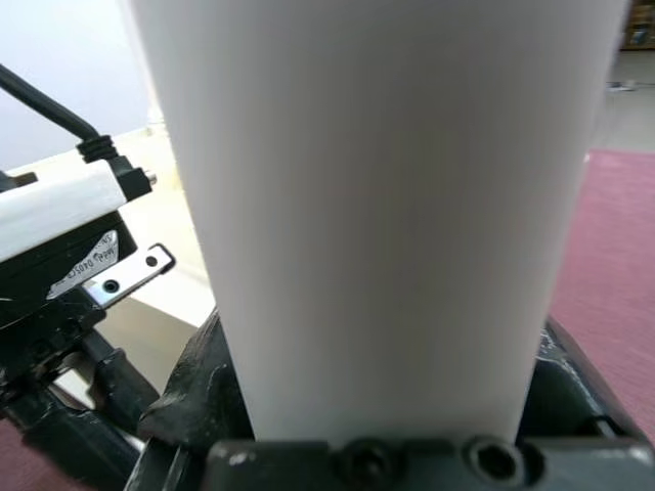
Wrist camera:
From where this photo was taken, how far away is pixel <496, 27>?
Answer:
4.6 cm.
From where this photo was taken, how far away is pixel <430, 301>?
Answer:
5.7 cm.
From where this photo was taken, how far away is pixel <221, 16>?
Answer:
4.7 cm.
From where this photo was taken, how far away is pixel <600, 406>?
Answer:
5.8 cm.
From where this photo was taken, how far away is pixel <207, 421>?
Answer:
6.3 cm.
